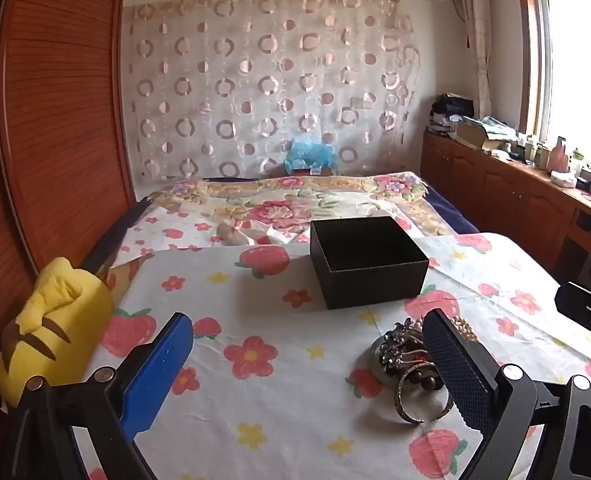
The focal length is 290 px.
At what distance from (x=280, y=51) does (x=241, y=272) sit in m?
1.942

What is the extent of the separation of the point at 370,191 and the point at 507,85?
1476mm

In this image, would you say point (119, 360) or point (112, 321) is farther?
point (112, 321)

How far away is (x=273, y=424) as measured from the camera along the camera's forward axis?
0.679 ft

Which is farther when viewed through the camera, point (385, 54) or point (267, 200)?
point (385, 54)

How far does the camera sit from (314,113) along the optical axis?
6.633 feet

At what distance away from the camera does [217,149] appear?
2.048m

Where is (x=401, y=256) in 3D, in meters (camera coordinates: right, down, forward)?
(0.150, 0.023, 0.385)

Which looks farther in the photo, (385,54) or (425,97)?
(425,97)

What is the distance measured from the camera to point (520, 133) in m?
1.395

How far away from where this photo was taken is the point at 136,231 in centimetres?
91.2

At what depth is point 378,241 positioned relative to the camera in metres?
0.427

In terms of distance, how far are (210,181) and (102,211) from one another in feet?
2.077

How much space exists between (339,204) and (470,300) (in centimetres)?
98.7

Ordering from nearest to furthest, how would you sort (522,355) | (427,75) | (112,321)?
(522,355) → (112,321) → (427,75)

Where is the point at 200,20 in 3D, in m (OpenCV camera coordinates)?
(-0.713, -1.583, 1.538)

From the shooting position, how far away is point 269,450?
0.606ft

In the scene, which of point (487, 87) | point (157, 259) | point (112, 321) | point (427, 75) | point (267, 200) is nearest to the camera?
point (112, 321)

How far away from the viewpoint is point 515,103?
4.659 feet

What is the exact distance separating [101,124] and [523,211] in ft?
6.802

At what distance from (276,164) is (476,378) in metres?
2.209

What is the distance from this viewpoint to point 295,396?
233mm

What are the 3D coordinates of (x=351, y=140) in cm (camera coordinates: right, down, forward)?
(43.6, -77.6, 211.3)
